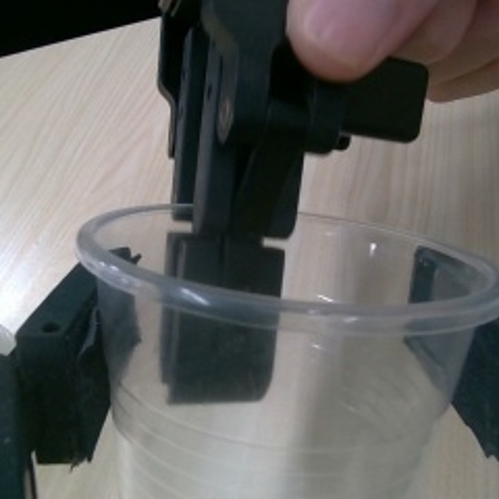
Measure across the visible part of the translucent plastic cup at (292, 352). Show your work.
Actual size: about 5.6 cm
Endpoints: (107, 352), (464, 352)
Size in the image = 464 - 107 = 357 px
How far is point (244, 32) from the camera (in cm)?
8.1
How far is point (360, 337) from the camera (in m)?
0.059
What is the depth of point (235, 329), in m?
0.059
